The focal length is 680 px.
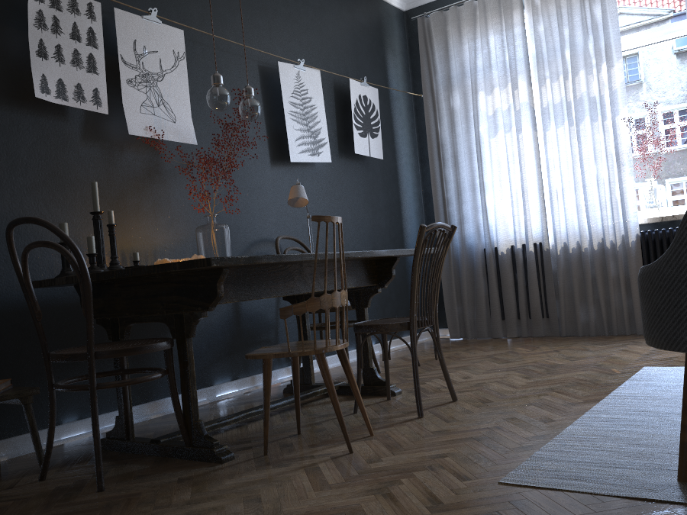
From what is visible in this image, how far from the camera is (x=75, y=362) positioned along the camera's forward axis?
311 cm

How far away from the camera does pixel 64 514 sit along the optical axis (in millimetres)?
1978

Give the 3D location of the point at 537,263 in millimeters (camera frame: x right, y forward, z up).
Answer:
(1527, 5348, -48)

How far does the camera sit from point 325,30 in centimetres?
506

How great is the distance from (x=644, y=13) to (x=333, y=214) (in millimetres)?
2826

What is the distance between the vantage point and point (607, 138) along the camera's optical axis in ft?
16.2

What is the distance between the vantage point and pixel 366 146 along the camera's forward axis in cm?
517

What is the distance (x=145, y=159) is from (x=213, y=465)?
182cm

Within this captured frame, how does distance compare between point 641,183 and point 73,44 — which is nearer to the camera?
point 73,44

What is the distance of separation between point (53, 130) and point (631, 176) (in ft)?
12.7

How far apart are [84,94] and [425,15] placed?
11.5ft

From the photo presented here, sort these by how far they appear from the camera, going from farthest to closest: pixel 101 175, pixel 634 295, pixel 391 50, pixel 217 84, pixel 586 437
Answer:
pixel 391 50 > pixel 634 295 > pixel 101 175 > pixel 217 84 > pixel 586 437

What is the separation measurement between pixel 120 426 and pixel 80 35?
1831 millimetres

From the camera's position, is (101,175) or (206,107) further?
(206,107)

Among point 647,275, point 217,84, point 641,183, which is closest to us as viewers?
point 647,275

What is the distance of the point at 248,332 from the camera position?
4076 millimetres

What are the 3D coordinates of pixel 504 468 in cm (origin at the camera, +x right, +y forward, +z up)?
(48, 204, -64)

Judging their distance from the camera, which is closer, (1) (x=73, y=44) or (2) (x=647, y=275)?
(2) (x=647, y=275)

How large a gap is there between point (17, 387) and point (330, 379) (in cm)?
124

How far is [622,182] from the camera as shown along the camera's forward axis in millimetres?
4914

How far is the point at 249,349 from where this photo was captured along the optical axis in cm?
407

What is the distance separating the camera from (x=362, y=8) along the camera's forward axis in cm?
553

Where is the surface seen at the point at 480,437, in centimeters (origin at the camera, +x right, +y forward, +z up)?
(49, 243, -65)
